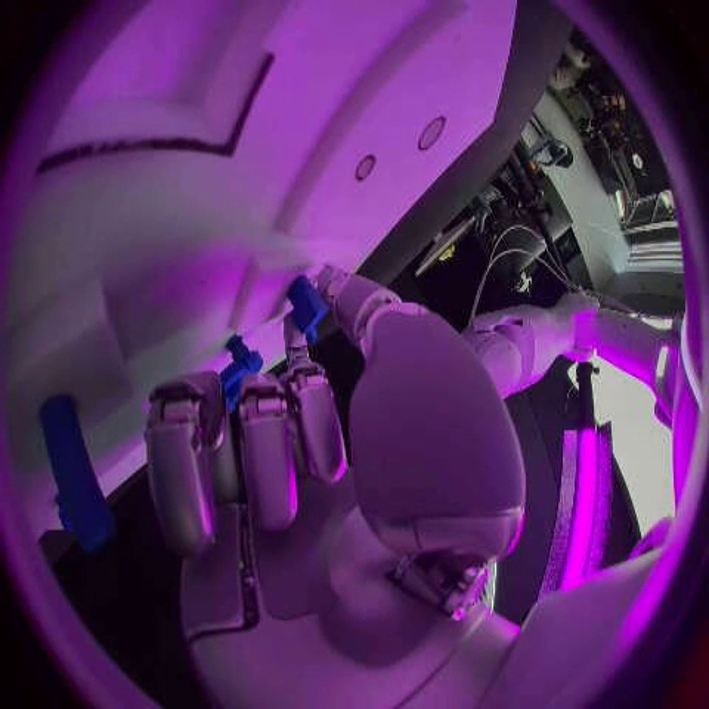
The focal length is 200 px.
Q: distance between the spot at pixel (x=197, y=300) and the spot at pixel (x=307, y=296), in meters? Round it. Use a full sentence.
Taking depth into account, the spot at pixel (x=197, y=300) and the spot at pixel (x=307, y=296) are 0.06 m apart.
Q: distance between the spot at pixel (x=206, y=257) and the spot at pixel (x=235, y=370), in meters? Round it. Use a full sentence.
Taking depth into account, the spot at pixel (x=206, y=257) and the spot at pixel (x=235, y=370) are 0.12 m apart.
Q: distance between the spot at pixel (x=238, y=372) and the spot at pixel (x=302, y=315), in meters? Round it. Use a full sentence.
Taking depth into account, the spot at pixel (x=238, y=372) and the spot at pixel (x=302, y=315) are 0.09 m apart.
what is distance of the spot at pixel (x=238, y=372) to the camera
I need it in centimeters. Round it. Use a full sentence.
The distance between the lens and the spot at pixel (x=238, y=372) is 16 cm.
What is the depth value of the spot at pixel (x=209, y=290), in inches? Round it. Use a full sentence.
From the viewpoint of this photo, the spot at pixel (x=209, y=290) is 3 in away.
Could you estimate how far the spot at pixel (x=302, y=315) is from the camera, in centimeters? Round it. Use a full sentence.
The distance between the lens and the spot at pixel (x=302, y=315) is 12 cm.
